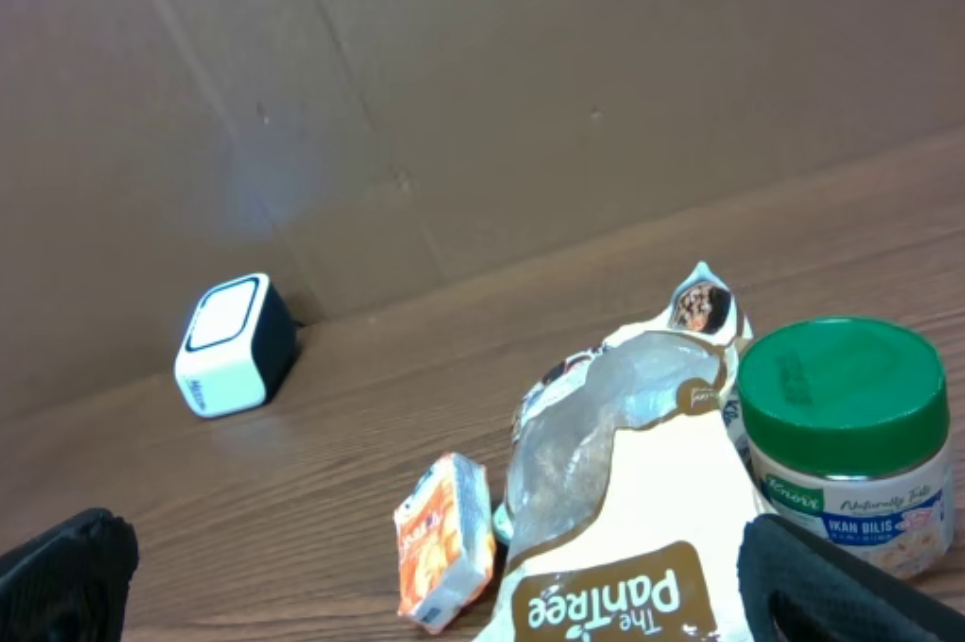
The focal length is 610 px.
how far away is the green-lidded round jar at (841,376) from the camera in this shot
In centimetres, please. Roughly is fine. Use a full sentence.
The distance between the lens and the green-lidded round jar at (841,376) is 22 cm.

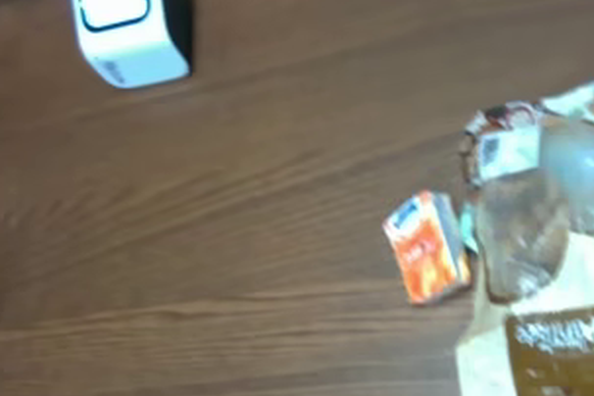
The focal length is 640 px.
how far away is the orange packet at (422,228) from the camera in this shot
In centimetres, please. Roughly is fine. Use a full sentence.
The distance between the lens and the orange packet at (422,228) is 48 cm.

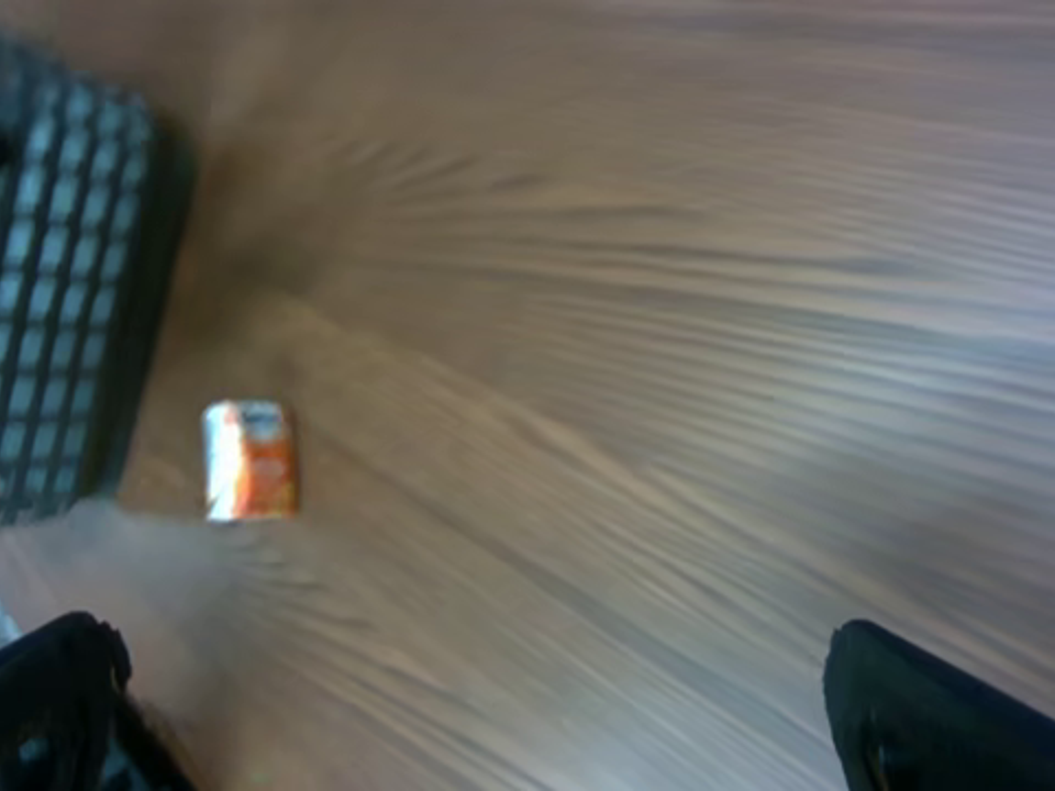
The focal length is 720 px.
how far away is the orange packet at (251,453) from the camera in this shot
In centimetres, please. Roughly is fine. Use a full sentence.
The distance between the lens and the orange packet at (251,453) is 45 cm.

